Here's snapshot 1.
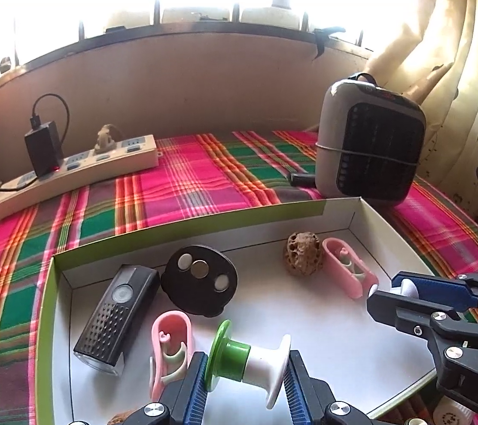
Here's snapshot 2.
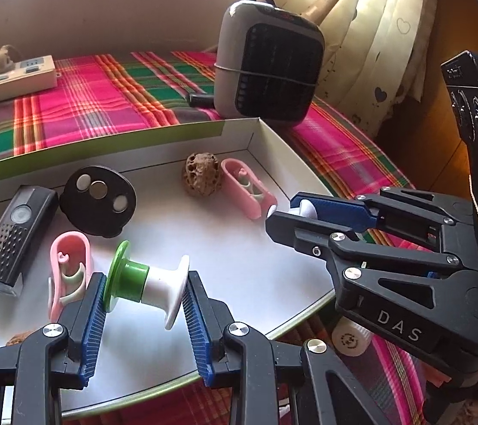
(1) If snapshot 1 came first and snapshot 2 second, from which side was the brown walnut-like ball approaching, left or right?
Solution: right
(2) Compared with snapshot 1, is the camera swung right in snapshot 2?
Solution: yes
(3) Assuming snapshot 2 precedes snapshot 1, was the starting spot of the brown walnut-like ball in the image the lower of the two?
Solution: no
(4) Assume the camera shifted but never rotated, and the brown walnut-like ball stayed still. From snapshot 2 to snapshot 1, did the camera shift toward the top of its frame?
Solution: yes
